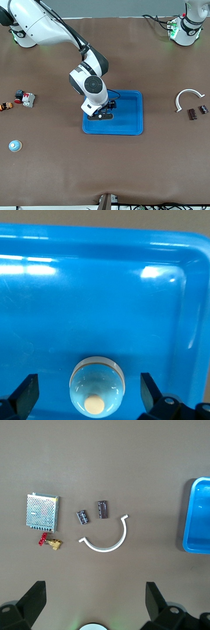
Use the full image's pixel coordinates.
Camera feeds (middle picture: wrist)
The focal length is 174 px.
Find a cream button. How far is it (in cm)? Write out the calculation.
Position in the image: (94, 405)
Edge pixels: (84, 404), (104, 404)
Size in pixels = 104 - 84 = 20 px
Actual size ≈ 1.9 cm
Distance from the camera = focal length · actual size / size in pixels = 174 · 1.9 / 20 = 16.5 cm
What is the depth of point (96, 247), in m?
0.16
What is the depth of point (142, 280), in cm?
18.4
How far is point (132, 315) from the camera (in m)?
0.19
